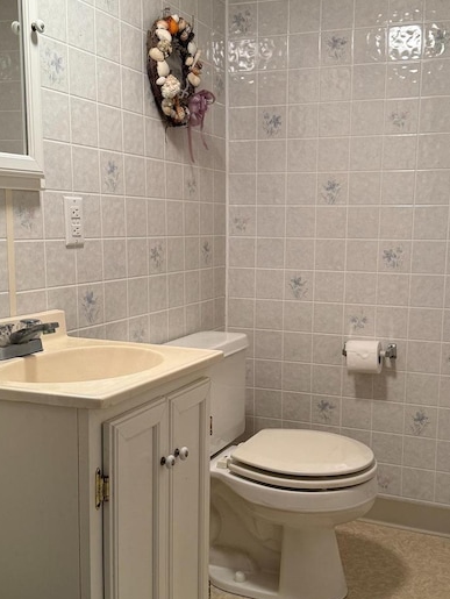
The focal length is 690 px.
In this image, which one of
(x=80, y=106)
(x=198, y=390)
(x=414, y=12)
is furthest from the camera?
(x=414, y=12)

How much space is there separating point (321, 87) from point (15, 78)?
1.32m

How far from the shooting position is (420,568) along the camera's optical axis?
2330 mm

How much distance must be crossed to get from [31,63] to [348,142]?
51.0 inches

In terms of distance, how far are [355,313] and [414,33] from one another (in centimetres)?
104

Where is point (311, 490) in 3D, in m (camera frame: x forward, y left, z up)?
(2.00, -0.25, -0.56)

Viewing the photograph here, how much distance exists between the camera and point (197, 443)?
5.36 feet

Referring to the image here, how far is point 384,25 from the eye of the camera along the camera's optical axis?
8.29ft

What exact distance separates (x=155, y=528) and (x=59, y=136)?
1.03 m

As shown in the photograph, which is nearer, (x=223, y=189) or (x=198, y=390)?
(x=198, y=390)

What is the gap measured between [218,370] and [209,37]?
125 cm

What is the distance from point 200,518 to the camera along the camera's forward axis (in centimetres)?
168

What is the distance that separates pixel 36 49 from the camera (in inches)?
68.1

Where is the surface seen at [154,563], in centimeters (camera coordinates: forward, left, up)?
(147, 15, -57)

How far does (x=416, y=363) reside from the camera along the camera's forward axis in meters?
2.58

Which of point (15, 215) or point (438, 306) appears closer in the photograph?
point (15, 215)

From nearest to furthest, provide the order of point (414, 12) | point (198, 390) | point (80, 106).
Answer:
point (198, 390) → point (80, 106) → point (414, 12)

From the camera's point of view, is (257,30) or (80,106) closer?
(80,106)

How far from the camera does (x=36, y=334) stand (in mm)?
1668

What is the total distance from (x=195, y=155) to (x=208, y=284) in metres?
0.49

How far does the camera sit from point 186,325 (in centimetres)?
254

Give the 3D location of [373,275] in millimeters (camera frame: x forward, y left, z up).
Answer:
(2622, -569, 93)

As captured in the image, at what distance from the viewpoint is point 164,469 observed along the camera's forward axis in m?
1.48
